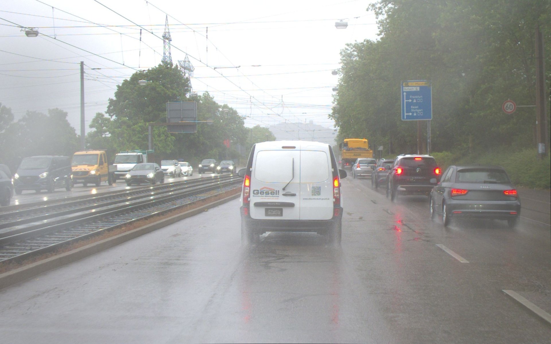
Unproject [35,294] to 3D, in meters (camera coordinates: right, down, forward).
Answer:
(-2.58, 1.35, 10.65)

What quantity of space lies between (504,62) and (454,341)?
140 feet

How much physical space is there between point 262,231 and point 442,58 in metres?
50.2

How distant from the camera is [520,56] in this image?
49096 mm

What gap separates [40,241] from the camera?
2103 cm

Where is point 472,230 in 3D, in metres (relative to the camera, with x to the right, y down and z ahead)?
(4.24, 1.31, 21.00)

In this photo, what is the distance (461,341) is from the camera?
8367 mm

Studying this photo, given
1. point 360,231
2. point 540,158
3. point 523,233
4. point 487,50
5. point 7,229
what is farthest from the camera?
point 487,50

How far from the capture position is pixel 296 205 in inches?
627

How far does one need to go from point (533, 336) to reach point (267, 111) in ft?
26.4

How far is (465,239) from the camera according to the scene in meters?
18.4

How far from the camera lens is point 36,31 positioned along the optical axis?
51704mm

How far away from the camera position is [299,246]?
631 inches

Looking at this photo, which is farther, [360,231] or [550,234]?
[550,234]

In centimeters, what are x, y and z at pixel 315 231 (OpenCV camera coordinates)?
(68, 101, 1584)

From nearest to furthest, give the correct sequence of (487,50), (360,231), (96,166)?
(360,231) < (487,50) < (96,166)

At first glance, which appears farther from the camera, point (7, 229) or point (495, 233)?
point (7, 229)

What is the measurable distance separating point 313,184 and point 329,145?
2.28ft

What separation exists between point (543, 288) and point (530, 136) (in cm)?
4363

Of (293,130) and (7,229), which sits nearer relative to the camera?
(293,130)

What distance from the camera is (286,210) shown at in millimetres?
15929

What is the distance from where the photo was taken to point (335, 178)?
15928 millimetres

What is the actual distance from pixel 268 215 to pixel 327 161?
1292mm
